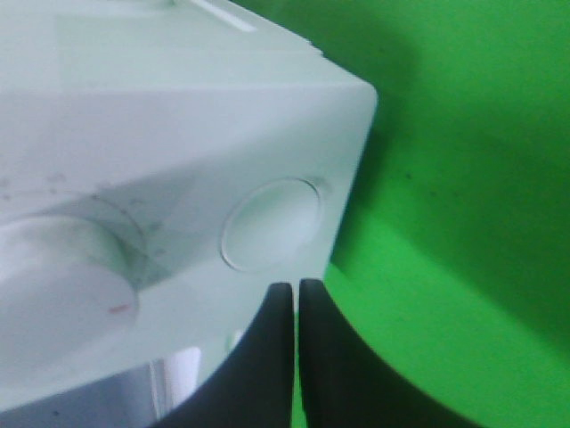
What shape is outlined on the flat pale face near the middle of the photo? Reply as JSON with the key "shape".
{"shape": "oval"}
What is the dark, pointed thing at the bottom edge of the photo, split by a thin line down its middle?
The gripper's tip
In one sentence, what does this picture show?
A blurry close-up shows a pale, box-like object with rounded features on its side, against a bright green surface, with a dark shape at the bottom edge.
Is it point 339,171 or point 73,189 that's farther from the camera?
Point 339,171 is the farther one.
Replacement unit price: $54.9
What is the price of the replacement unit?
$54.9
